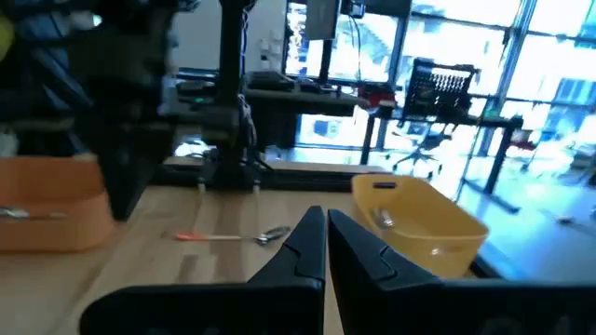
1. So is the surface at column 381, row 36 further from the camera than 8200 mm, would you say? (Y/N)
N
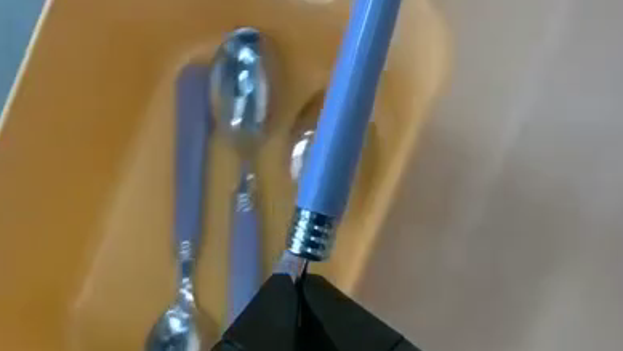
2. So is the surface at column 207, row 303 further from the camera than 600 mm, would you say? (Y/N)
N
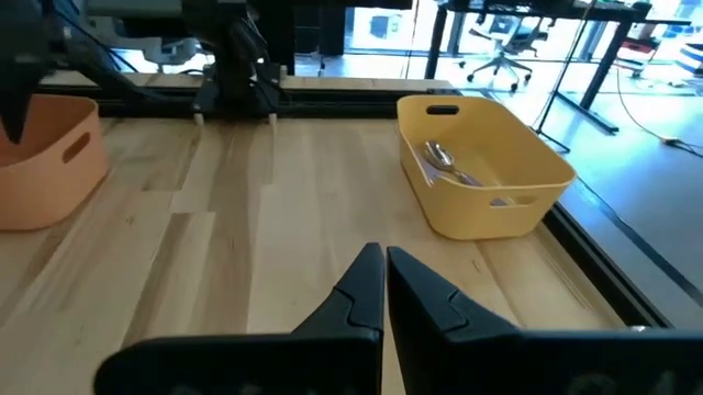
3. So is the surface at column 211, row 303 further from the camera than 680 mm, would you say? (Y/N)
N
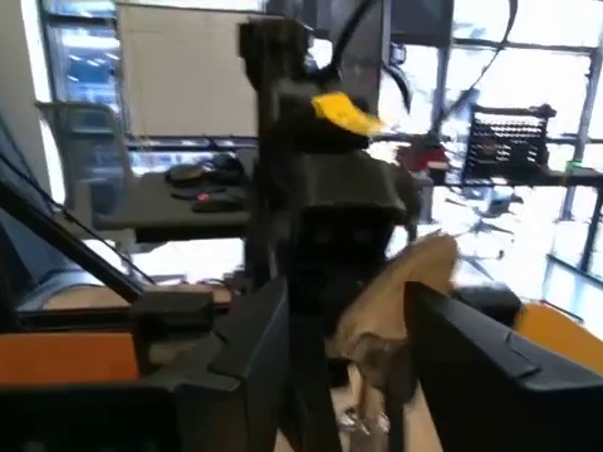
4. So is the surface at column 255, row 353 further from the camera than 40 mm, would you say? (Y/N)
Y
